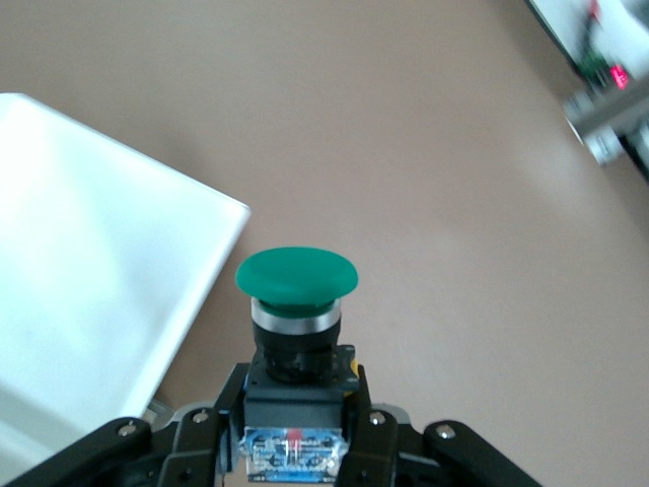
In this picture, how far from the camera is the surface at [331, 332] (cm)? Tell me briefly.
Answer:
In camera coordinates, the surface at [331, 332] has a depth of 12.6 centimetres.
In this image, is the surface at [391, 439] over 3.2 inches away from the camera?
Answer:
yes
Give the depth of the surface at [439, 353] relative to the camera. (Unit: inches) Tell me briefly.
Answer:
Relative to the camera, the surface at [439, 353] sits at a depth of 17.2 inches.
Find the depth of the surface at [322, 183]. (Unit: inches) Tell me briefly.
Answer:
The surface at [322, 183] is at a depth of 17.8 inches.
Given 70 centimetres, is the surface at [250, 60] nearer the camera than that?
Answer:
yes
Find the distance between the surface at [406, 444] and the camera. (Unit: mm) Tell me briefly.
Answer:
In this image, the depth of the surface at [406, 444] is roughly 111 millimetres.
